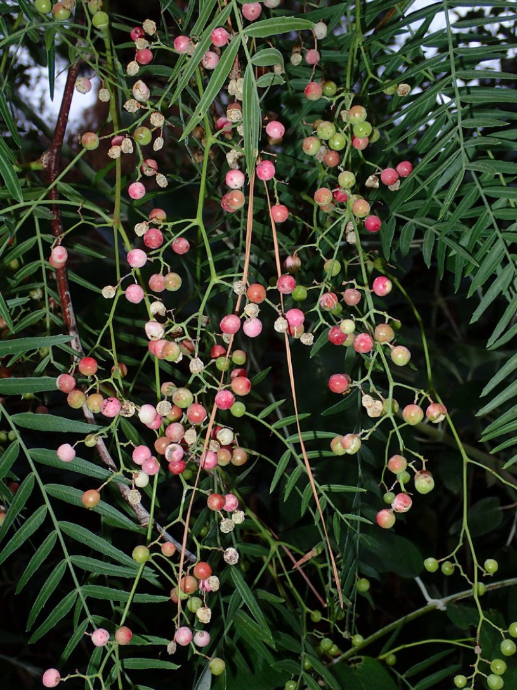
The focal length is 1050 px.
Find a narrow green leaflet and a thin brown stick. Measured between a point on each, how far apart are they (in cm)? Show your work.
Narrow green leaflet: at (250, 119), depth ~ 31.5 cm
Thin brown stick: at (65, 291), depth ~ 40.3 cm
Difference in the image plane ~ 8.6 cm
Depth difference = 40.3 - 31.5 = 8.8 cm
Distance = sqrt(difference in the image plane**2 + depth difference**2) = sqrt(8.6**2 + 8.8**2) = 12.3 cm
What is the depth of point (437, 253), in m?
0.416
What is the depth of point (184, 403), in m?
0.372
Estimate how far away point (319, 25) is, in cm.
42.8
